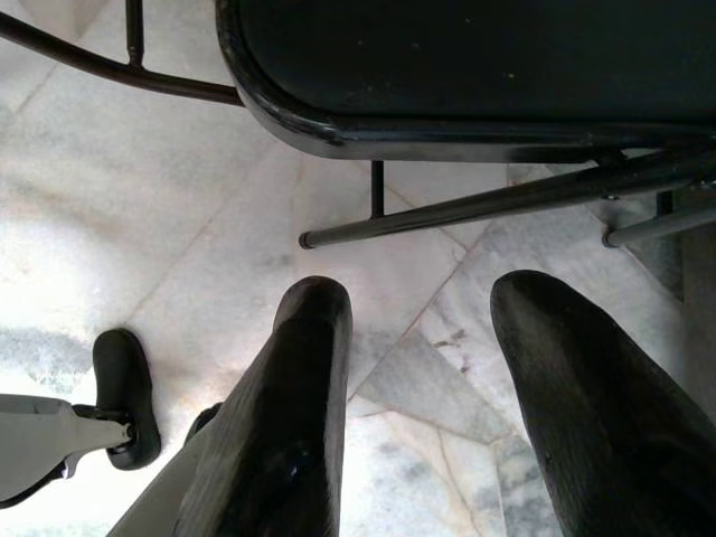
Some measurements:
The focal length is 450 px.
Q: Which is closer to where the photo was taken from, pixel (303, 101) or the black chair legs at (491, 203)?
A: Pixel (303, 101) is nearer the lens.
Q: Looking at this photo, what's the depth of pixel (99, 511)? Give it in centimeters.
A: Around 64 centimeters.
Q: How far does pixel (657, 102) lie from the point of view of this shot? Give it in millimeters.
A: About 231 millimeters from the camera.
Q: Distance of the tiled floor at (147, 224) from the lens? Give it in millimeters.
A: The depth is 645 millimeters.
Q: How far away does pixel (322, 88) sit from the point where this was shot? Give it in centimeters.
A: Pixel (322, 88) sits about 23 centimeters away.
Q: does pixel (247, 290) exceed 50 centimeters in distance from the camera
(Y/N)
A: Y
